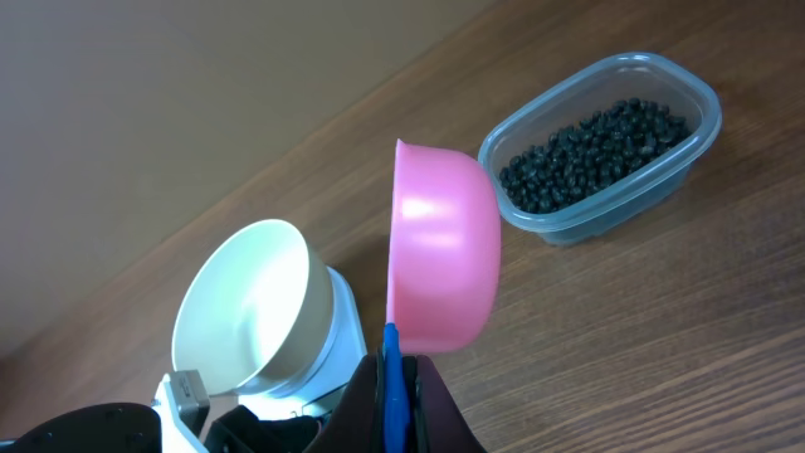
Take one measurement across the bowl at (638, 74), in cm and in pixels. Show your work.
True span ≈ 12.0 cm
Edges: (567, 80), (640, 210)
Apparent span = sqrt((640 - 567)^2 + (210 - 80)^2) = 149 px
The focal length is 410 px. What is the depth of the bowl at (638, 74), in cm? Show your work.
Distance = focal length * true span / apparent span = 410 * 12.0 / 149 = 33.0 cm
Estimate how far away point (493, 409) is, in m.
0.31
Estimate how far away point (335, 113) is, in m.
0.63
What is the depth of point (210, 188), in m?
0.67
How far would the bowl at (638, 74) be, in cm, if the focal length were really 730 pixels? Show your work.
Distance = focal length * true span / apparent span = 730 * 12.0 / 149 = 58.8 cm
